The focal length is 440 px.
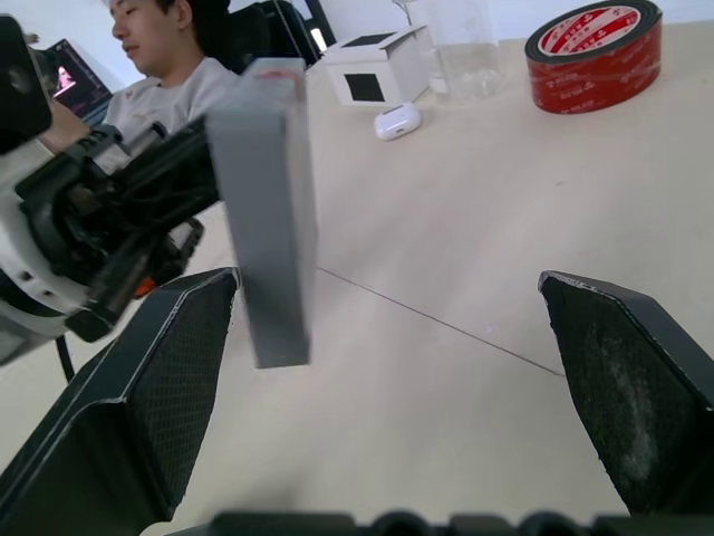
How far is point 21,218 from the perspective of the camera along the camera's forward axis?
0.14m

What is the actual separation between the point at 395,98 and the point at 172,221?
0.45 metres

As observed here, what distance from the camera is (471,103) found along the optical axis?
480mm

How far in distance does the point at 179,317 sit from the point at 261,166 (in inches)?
1.60

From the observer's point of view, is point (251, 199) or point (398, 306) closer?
point (251, 199)

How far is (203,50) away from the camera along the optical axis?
1.01m

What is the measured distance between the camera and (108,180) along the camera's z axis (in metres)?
0.14

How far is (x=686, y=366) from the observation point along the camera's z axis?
61 millimetres

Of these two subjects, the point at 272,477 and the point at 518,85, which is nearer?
the point at 272,477

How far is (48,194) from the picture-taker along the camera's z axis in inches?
5.51

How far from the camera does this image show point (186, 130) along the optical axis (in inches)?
5.50

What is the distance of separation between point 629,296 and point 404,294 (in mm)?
251

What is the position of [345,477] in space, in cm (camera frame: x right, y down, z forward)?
(-0.6, 12.1, 25.0)

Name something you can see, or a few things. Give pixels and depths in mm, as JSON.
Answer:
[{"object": "lid", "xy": [268, 211], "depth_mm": 103}]

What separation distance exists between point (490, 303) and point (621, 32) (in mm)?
278

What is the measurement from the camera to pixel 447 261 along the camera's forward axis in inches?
12.99

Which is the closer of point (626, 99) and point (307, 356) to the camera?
point (307, 356)

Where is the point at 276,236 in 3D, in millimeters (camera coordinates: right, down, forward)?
(-19, -7, 106)
